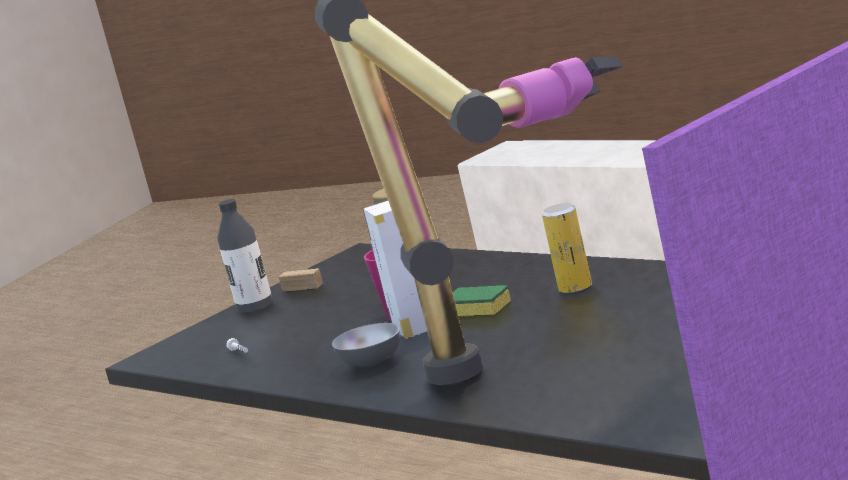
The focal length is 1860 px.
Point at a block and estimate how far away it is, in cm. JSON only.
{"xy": [300, 280], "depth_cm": 322.9}
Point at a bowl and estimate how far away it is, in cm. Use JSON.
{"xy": [367, 344], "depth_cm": 282.2}
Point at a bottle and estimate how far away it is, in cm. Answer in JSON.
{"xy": [242, 260], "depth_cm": 315.9}
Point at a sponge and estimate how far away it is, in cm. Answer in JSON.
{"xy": [481, 300], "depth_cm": 286.1}
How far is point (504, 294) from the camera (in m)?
2.888
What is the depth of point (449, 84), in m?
2.432
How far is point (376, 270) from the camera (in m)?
2.918
